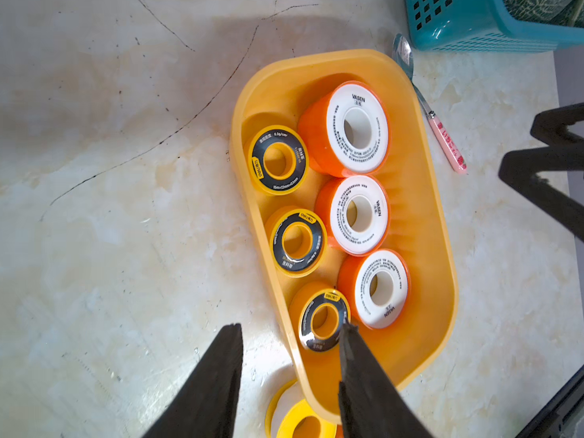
In the approach direction, what's the distance between the fingertips and the teal latticed basket seen at (460, 18) in centimeters? Tell me briefly.
Estimated 22.8 cm.

how far do my fingers have to go to hit the orange-rimmed white spool seen at (341, 138), each way
Answer in centimeters. Answer in a sentence.
Shift 4.3 cm right, 3.2 cm up and 13.4 cm forward.

Give me the in-plane correction for aiming the gripper at the teal latticed basket seen at (460, 18). Answer in centimeters. Answer in a sentence.
I'd say 16.5 cm right and 11.3 cm up.

